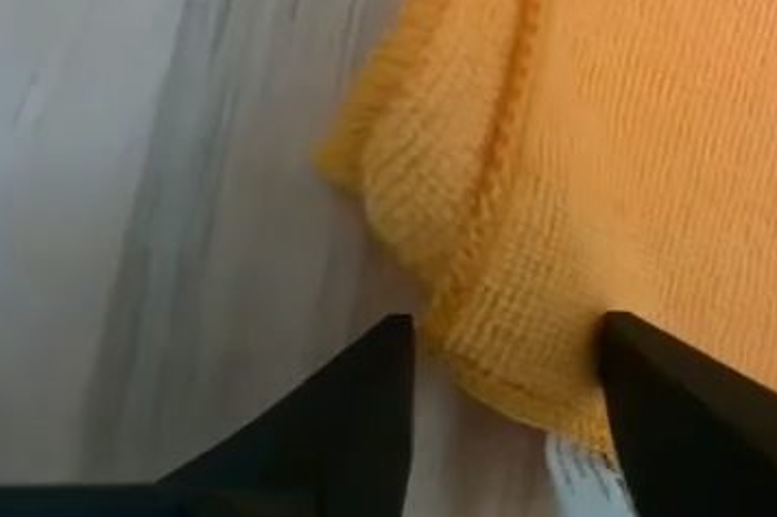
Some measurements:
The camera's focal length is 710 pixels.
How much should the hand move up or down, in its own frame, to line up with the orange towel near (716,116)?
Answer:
31 millimeters up.
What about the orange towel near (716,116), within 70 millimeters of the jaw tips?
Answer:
Yes.
